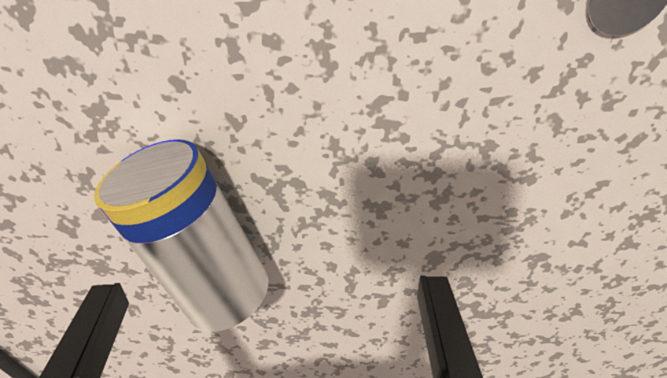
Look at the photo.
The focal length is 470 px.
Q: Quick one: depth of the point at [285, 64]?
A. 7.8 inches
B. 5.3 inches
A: B
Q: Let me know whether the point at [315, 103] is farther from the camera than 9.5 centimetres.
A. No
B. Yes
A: B
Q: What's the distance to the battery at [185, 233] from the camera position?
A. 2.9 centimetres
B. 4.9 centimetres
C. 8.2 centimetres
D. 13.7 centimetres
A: D
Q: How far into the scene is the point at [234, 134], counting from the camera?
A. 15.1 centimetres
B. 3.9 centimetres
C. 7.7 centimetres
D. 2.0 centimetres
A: A
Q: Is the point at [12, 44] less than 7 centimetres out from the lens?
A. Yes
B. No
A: B
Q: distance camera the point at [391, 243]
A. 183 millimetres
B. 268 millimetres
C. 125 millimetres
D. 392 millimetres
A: A
